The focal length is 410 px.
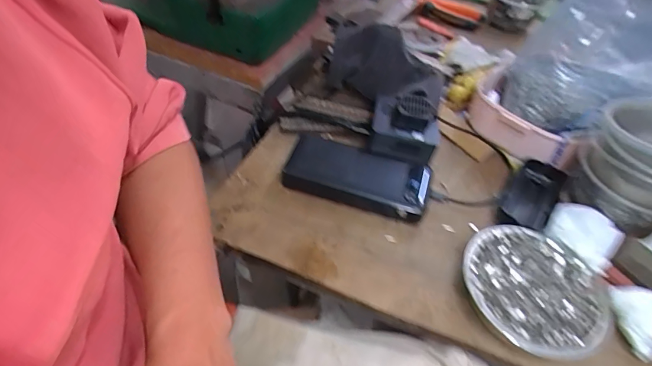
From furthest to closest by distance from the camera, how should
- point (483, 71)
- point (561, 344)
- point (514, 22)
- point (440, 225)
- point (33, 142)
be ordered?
1. point (514, 22)
2. point (483, 71)
3. point (440, 225)
4. point (561, 344)
5. point (33, 142)

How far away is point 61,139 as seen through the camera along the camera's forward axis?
190 mm

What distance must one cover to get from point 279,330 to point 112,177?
220mm

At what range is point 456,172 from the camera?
46.6 cm

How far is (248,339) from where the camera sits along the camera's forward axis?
0.352 meters

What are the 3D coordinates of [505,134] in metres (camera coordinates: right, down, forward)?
(0.214, -0.057, 0.487)

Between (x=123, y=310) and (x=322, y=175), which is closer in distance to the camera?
(x=123, y=310)

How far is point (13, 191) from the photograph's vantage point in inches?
7.02

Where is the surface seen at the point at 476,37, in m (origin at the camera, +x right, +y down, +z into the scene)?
(0.254, -0.246, 0.692)

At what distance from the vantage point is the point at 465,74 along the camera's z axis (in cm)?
57.8

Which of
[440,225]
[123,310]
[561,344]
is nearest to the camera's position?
[123,310]

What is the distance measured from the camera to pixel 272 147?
0.481m

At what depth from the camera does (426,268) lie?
1.285ft

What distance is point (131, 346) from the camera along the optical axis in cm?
28.3

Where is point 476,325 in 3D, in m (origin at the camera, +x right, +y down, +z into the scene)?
(0.130, 0.123, 0.354)

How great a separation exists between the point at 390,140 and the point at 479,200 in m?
0.114

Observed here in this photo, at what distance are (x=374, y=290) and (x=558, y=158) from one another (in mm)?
266

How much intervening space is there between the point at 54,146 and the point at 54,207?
0.028 meters

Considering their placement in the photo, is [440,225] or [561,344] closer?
[561,344]

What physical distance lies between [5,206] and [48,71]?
0.064m

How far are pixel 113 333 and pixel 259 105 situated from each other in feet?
1.459

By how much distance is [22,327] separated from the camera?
0.596 feet

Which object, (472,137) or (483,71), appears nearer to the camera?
(472,137)
